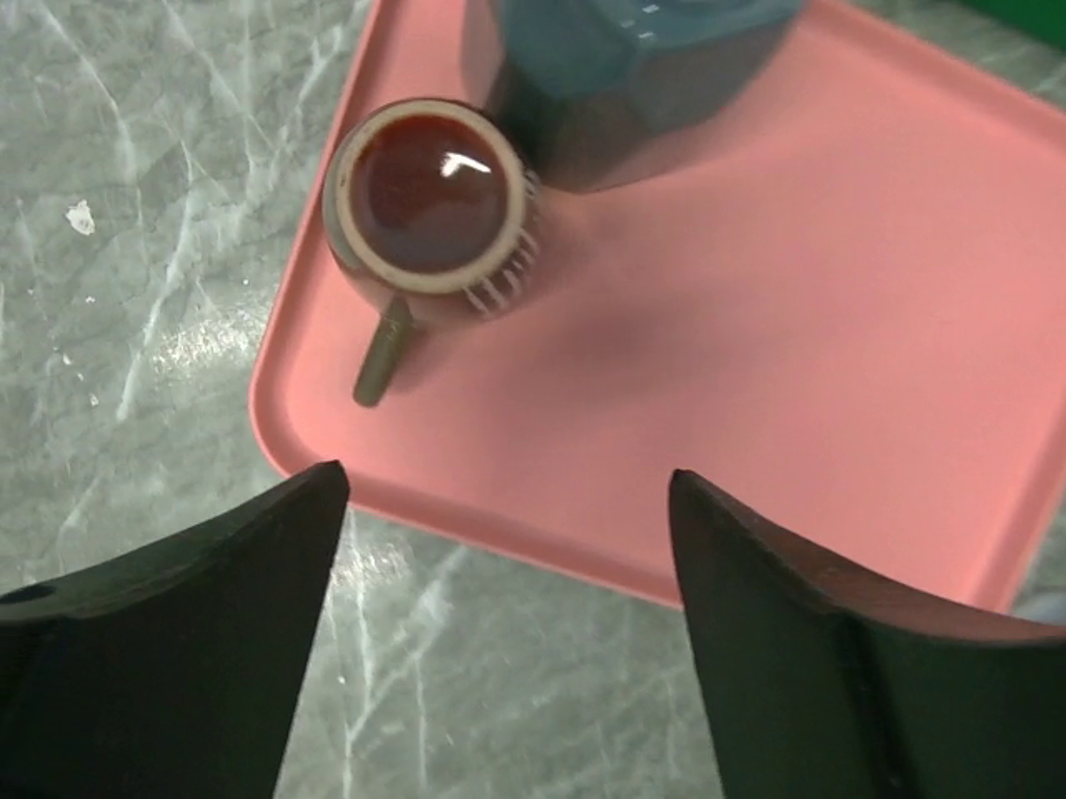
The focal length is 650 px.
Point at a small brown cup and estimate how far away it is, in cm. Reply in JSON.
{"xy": [430, 192], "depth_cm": 14.3}
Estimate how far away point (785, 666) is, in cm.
8.1
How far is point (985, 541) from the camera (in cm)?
27.1
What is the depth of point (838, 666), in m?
0.067
